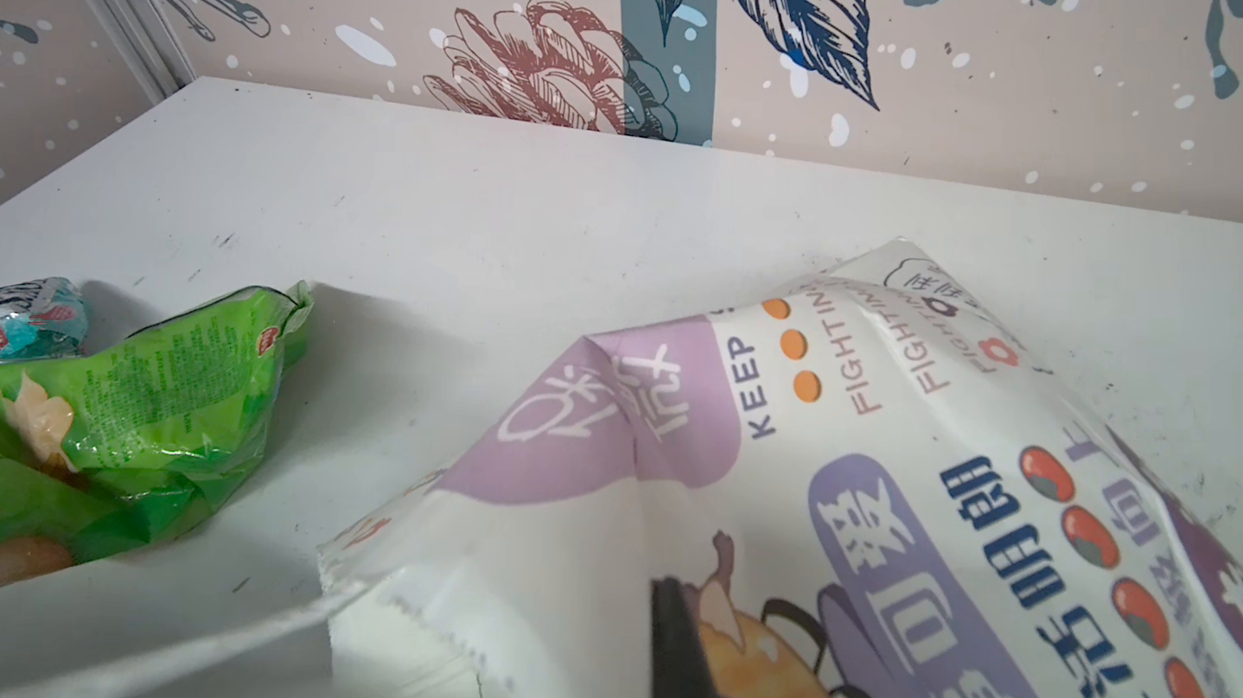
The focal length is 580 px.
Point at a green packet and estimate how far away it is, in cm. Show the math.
Location: (66, 461)
Endpoints: (39, 360), (98, 558)
Span in pixels = sqrt((98 - 39)^2 + (558 - 360)^2) = 207 px
Physical span ≈ 9.6 cm
Distance = focal length * physical span / span in pixels = 580 * 9.6 / 207 = 26.9 cm
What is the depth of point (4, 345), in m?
0.33
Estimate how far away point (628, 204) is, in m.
0.49
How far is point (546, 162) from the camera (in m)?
0.54
